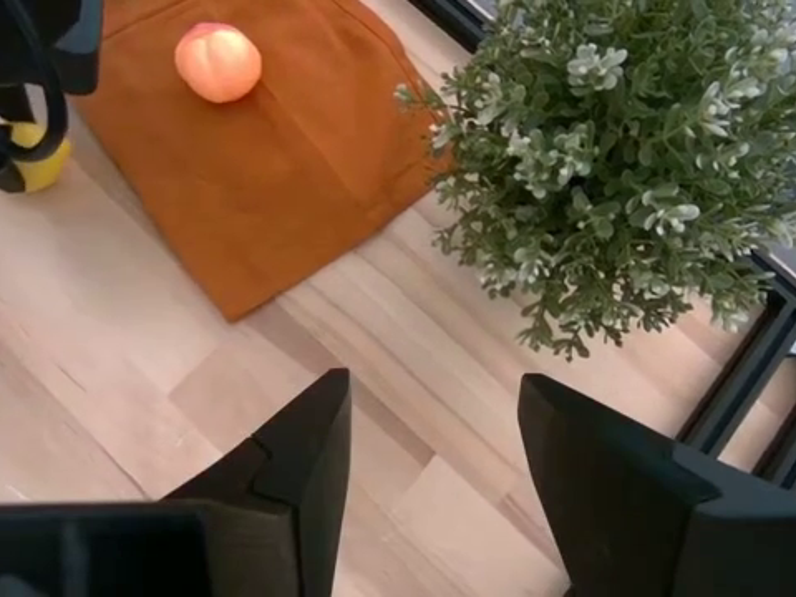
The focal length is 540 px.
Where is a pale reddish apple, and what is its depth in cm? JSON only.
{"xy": [218, 62], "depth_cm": 35.4}
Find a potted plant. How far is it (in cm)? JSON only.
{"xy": [647, 151], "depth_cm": 20.8}
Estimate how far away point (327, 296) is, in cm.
36.9
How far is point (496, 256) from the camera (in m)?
0.253
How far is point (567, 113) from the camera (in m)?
0.234
